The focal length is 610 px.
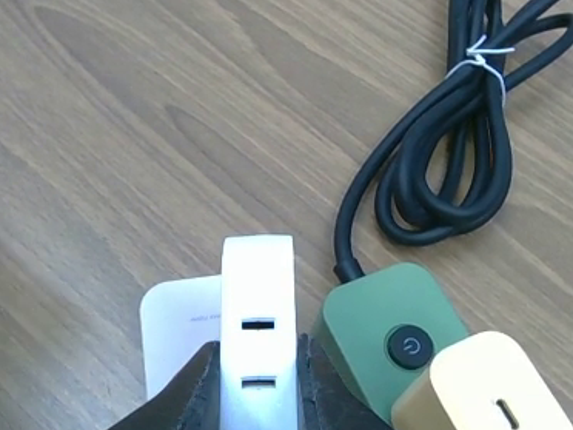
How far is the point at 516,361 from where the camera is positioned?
0.500ft

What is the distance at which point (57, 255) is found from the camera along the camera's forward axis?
24.4 centimetres

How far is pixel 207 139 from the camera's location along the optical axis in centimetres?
28.3

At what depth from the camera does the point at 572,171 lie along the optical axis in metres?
0.293

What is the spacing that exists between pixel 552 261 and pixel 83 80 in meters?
0.230

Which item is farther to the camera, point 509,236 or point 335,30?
point 335,30

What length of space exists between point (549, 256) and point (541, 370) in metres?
0.054

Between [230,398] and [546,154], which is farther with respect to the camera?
[546,154]

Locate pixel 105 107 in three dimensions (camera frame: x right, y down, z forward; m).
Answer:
(-0.084, -0.050, 0.288)

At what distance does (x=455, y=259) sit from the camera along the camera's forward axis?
259 millimetres

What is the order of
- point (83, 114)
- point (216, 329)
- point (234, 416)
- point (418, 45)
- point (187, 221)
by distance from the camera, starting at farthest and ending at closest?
point (418, 45), point (83, 114), point (187, 221), point (216, 329), point (234, 416)

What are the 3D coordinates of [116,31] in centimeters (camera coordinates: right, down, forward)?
(-8.6, -9.2, 31.6)

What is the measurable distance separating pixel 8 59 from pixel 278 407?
0.819 feet

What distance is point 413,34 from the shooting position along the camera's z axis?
335mm

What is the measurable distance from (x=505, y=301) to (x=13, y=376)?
0.641ft

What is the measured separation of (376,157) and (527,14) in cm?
10.2

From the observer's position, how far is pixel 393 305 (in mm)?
212

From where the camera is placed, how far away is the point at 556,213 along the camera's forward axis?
278mm

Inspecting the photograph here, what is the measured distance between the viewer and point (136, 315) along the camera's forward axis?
23.2cm

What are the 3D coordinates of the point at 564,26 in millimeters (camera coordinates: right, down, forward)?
(143, -96, 322)

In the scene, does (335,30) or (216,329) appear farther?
(335,30)

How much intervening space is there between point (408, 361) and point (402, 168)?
0.085 metres

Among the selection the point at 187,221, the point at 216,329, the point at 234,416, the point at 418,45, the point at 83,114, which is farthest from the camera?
the point at 418,45
